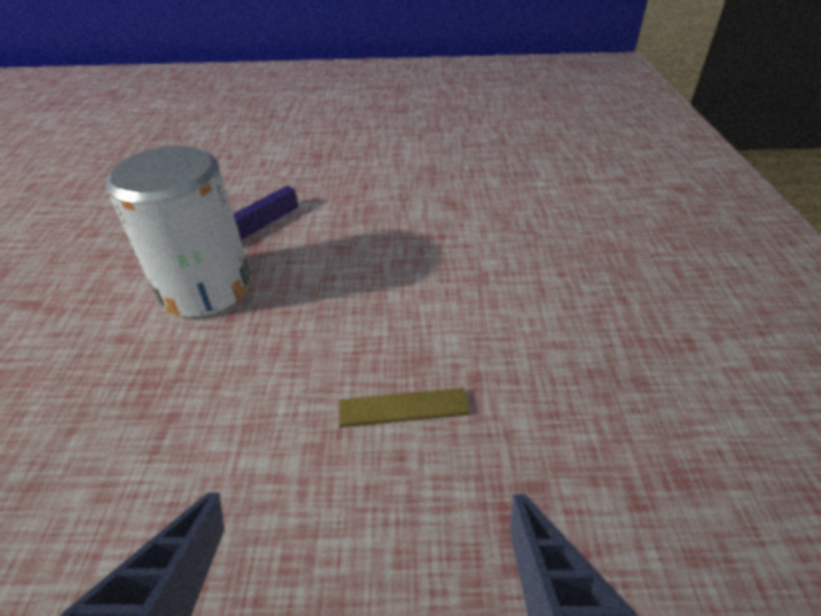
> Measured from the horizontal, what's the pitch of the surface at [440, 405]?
1°
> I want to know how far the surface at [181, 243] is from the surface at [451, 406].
0.21 m
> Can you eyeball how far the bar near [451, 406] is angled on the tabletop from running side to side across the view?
6°
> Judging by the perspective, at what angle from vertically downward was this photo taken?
47°
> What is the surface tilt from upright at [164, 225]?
0°
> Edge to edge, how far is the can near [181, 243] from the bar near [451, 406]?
0.13 m
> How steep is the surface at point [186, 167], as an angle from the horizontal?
0°
